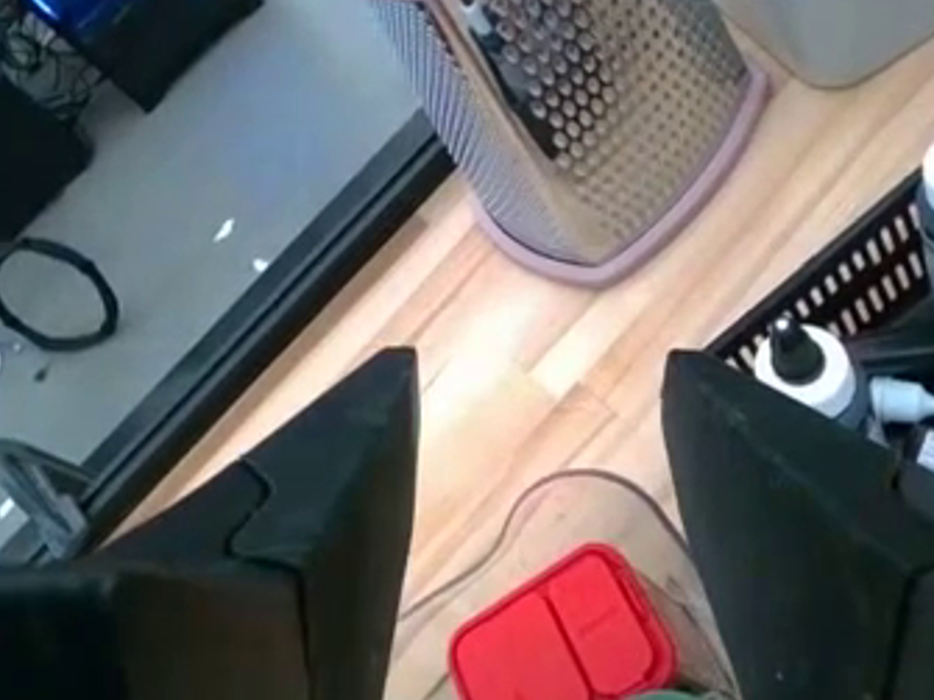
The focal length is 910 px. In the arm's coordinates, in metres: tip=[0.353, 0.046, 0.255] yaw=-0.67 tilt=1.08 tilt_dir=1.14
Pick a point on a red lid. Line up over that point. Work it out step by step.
Red lid: pixel (561, 642)
Where the gripper would land: below the image
Error right in the image: about -0.059 m
Error up in the image: about 0.023 m
Image right, in the arm's axes = (cos(yaw), sin(yaw)) = (cos(-0.67), sin(-0.67)) = (0.784, -0.621)
Image up, in the arm's axes = (-sin(yaw), cos(yaw)) = (0.621, 0.784)
Move = error right * image right + error up * image up = -0.059 * (0.784, -0.621) + 0.023 * (0.621, 0.784) = (-0.032, 0.055) m
New position = tip + move = (0.353, 0.046) + (-0.032, 0.055) = (0.321, 0.101) m
Length of the move = sqrt((-0.032)^2 + 0.055^2) = 0.064 m
Already lined up (within 0.02 m)? 0.064 >= 0.02, so no
